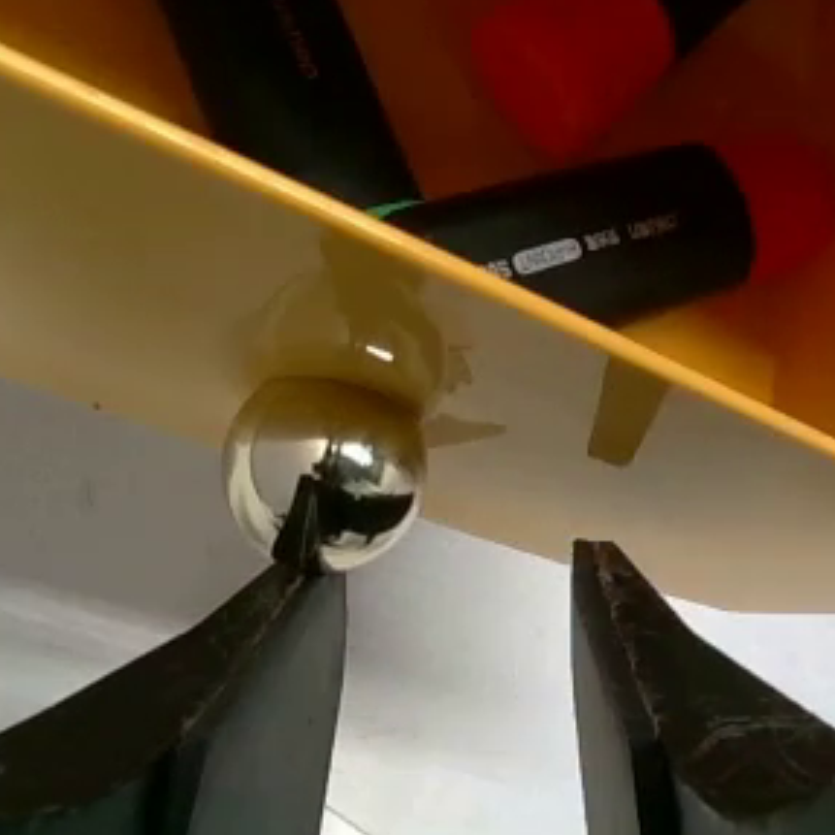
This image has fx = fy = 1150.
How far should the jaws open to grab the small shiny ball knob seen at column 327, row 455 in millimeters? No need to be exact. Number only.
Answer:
21
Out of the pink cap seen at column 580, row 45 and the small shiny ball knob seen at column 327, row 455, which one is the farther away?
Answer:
pink cap
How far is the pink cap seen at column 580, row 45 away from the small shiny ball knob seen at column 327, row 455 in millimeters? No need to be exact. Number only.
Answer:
98
